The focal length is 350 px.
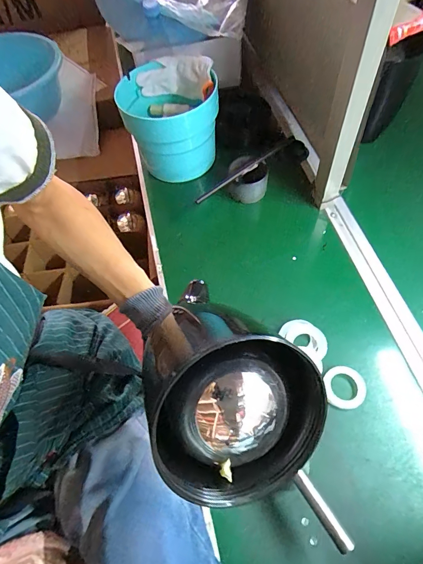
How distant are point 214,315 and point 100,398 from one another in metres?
0.231

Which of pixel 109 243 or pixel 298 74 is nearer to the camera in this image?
pixel 109 243

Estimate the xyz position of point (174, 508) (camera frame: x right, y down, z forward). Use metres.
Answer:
(-0.041, 0.250, 0.386)

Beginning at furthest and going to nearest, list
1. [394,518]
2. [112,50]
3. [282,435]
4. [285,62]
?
1. [112,50]
2. [285,62]
3. [394,518]
4. [282,435]

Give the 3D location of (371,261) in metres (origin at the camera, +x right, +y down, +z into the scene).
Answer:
(0.277, -0.035, 0.602)

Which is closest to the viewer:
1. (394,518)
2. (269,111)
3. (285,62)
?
(394,518)

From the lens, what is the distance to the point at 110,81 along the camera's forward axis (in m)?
1.241

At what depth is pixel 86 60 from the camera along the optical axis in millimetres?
1287

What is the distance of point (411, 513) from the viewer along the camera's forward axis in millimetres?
423

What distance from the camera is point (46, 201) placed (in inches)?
16.27

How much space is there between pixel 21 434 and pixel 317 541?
36.2 centimetres

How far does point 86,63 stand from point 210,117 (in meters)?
0.945

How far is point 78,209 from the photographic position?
1.382 ft

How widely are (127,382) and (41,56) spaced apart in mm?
1095

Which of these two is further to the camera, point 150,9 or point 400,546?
point 150,9

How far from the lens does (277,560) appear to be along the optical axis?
41.6 cm

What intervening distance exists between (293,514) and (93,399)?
0.942ft

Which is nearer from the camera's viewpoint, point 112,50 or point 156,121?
point 156,121

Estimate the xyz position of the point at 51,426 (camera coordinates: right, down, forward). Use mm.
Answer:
(-182, 164, 396)

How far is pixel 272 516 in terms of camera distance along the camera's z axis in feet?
1.436

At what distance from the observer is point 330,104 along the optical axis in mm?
957

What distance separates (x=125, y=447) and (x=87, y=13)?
1.428 meters

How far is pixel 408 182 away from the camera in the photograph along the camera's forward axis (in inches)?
33.15
